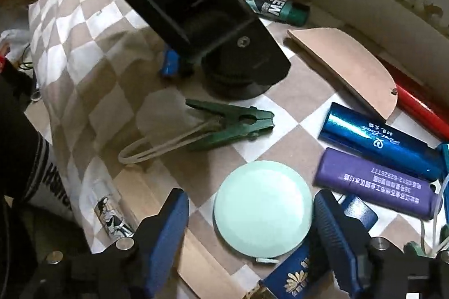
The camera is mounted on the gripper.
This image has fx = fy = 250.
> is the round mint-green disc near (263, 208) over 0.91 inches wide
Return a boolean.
True
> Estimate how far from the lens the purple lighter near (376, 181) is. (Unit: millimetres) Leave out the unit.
120
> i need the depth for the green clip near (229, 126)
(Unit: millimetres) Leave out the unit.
138
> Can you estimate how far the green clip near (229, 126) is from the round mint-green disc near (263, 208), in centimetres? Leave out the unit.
4.8
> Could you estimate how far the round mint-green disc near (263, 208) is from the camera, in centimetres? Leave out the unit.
11.4
